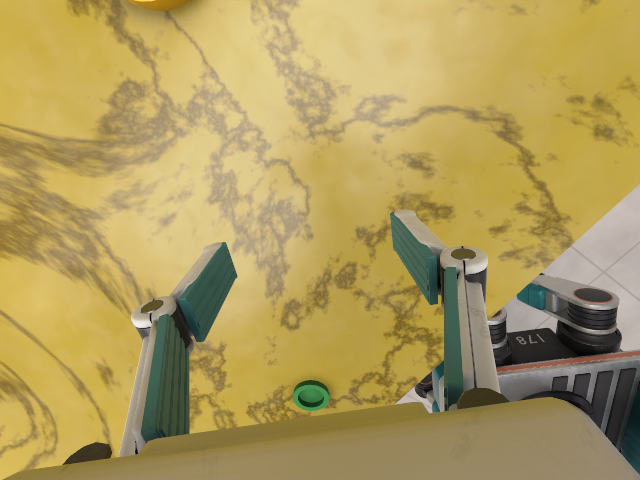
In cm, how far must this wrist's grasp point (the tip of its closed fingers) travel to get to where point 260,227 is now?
13.6

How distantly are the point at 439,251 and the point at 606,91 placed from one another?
24.6cm

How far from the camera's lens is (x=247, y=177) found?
278 millimetres

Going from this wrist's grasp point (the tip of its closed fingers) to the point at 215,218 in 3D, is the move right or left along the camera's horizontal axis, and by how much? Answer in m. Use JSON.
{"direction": "left", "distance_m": 0.094}

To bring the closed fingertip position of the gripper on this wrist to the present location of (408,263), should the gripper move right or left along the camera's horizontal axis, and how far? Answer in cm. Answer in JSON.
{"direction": "right", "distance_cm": 5.0}

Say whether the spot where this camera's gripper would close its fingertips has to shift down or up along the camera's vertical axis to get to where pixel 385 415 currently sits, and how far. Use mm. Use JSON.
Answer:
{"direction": "down", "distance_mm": 23}

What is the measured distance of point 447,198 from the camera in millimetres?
282

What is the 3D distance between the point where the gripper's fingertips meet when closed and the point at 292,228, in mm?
127

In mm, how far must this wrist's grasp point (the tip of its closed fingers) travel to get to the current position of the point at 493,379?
110

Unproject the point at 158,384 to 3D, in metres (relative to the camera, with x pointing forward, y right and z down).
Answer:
(0.088, -0.046, 0.041)

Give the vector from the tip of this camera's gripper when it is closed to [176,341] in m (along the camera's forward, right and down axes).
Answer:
(-0.055, -0.049, 0.030)

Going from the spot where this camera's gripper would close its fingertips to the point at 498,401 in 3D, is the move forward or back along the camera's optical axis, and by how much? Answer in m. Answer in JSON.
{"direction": "back", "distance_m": 0.120}

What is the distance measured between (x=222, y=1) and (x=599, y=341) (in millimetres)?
868

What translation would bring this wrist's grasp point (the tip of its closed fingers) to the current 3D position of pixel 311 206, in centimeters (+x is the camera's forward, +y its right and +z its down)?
(11.5, -0.3, -4.0)

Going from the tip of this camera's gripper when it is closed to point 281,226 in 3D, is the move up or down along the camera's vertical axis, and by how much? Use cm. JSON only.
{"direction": "up", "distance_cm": 2.2}

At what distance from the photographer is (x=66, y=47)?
0.241m

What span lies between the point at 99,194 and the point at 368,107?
256 mm

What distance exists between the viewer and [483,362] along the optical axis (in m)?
0.082

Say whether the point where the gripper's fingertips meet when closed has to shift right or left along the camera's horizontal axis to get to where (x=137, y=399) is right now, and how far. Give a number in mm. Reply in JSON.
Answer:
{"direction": "left", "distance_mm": 45}

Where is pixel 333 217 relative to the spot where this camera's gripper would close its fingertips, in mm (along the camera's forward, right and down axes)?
(119, 18, -30)
